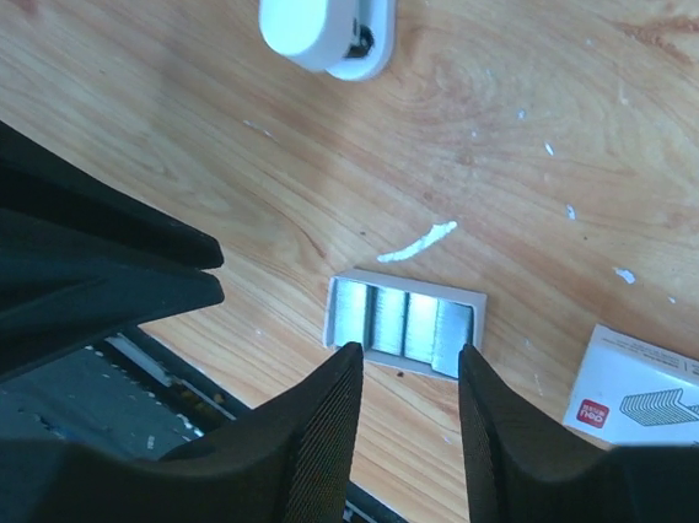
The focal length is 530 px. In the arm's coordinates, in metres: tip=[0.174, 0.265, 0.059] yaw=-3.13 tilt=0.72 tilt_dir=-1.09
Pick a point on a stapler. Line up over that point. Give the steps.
Stapler: at (328, 30)
Going straight down, the gripper lands at: (449, 320)
Offset right in the picture ≈ -0.026 m
Offset up in the picture ≈ 0.088 m
Picture right, in the arm's axes = (cos(yaw), sin(yaw)) = (cos(-3.13), sin(-3.13)) = (-1.000, -0.012)
Picture up, in the arm's axes = (-sin(yaw), cos(yaw)) = (0.012, -1.000)
Move = offset right × picture right + offset up × picture up = -0.026 × (-1.000, -0.012) + 0.088 × (0.012, -1.000) = (0.027, -0.088) m
New position = tip + move = (0.174, 0.265) + (0.027, -0.088) = (0.201, 0.177) m
Distance to move = √(0.027² + (-0.088)²) = 0.092 m
Already lined up (within 0.02 m)? 0.092 ≥ 0.02, so no
